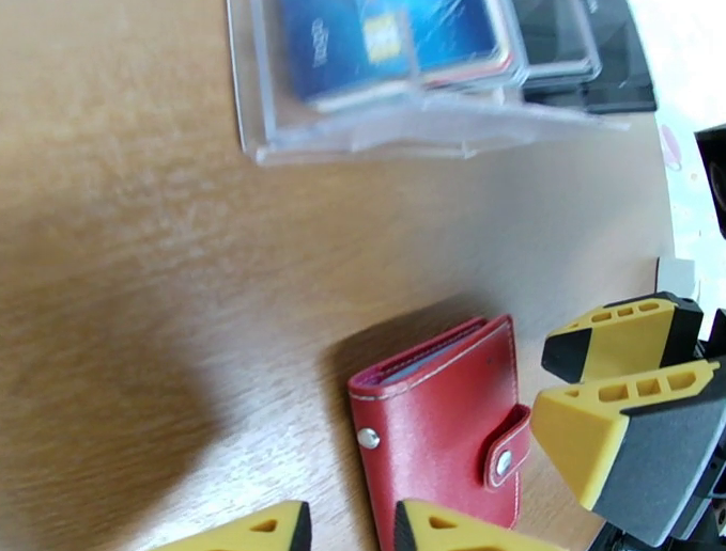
Operator: What's the camera depth reading for the point at (596, 357)? [inches] No need to be exact.
Robot: 7 in
Operator: What's the camera depth reading for the point at (192, 131)? [inches] No need to be exact.
Robot: 4 in
Operator: What's the camera depth reading for the point at (295, 147)? [inches] No need to be exact.
Robot: 5 in
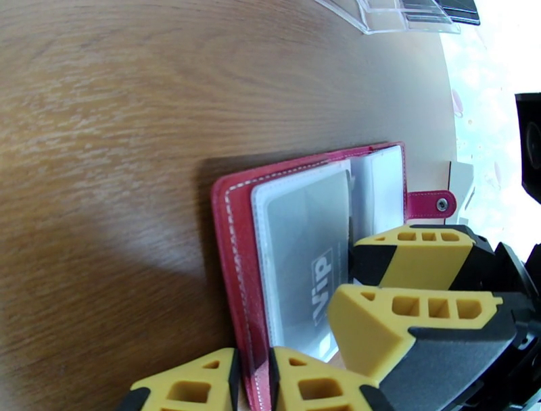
Operator: What's the camera depth reading for the point at (304, 270)? [inches] No need to be exact.
Robot: 4 in
Operator: What's the camera depth reading for the point at (371, 65)? [inches] No need to be exact.
Robot: 6 in
Operator: What's the camera depth reading for the point at (441, 316)? [inches] No need to be exact.
Robot: 3 in
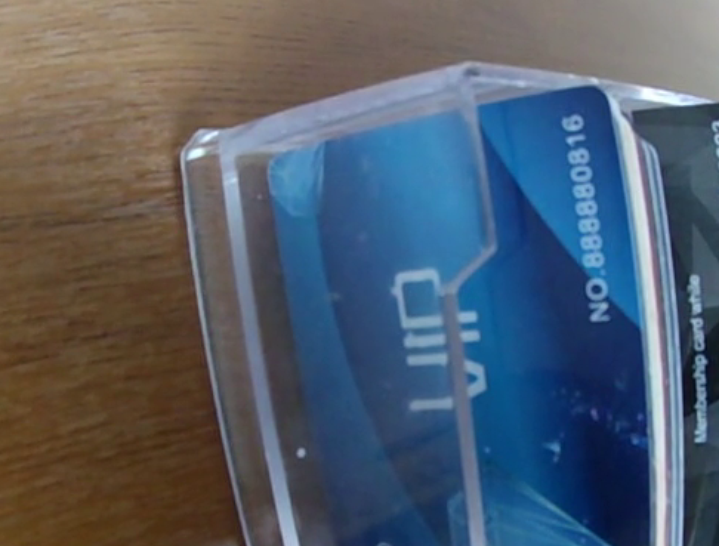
Operator: What's the camera depth reading for the point at (425, 273)? [inches] No need to be exact.
Robot: 3 in
Operator: What's the camera depth reading for the point at (181, 15)? [inches] No need to be exact.
Robot: 4 in
Operator: What's the camera depth reading for the point at (27, 518)? [inches] No need to be exact.
Robot: 3 in
